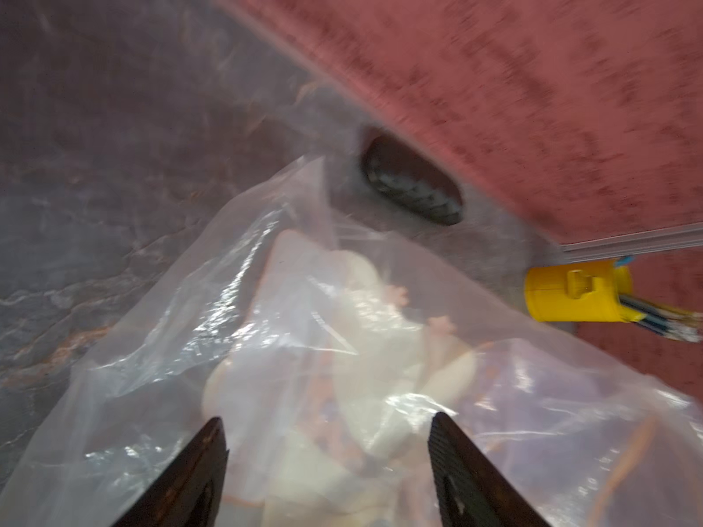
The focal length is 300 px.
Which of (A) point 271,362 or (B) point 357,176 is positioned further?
(B) point 357,176

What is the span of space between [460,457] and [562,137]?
457 mm

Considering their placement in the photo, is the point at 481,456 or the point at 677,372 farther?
the point at 677,372

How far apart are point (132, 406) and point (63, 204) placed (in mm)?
123

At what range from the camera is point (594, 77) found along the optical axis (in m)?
0.325

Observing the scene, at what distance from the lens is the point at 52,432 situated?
15.1cm

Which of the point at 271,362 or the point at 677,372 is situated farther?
the point at 677,372

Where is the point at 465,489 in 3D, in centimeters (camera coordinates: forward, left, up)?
(7.5, -2.8, -5.2)

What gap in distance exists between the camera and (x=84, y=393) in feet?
0.529

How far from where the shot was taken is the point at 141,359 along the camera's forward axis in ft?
0.594

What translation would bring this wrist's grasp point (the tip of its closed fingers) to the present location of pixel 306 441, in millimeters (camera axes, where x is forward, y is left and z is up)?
(151, 32, -89)

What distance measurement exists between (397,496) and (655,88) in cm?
47.2

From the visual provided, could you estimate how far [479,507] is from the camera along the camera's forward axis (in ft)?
0.227

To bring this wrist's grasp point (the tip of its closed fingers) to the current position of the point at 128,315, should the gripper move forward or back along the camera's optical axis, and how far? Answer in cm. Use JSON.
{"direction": "forward", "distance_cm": 8.4}

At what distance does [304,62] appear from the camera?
30.0 centimetres

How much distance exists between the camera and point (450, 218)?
0.378 meters

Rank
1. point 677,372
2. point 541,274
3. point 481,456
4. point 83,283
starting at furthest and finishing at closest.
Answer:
1. point 677,372
2. point 541,274
3. point 83,283
4. point 481,456

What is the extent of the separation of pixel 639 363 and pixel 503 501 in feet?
2.593

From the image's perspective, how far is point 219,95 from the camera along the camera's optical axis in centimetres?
23.7

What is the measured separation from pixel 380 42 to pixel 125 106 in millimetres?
247

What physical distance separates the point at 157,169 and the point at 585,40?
38.8cm

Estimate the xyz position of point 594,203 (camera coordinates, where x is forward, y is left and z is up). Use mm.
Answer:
(549, -418, 99)

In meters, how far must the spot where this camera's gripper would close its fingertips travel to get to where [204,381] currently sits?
0.148

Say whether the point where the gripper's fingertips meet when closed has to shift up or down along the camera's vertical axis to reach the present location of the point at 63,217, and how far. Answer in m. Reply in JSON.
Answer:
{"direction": "up", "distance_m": 0.076}

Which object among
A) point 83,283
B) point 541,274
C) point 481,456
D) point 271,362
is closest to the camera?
point 481,456

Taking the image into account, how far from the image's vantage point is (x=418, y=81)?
13.69 inches

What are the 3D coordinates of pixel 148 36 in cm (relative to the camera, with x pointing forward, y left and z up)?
(20.9, 15.3, 16.0)
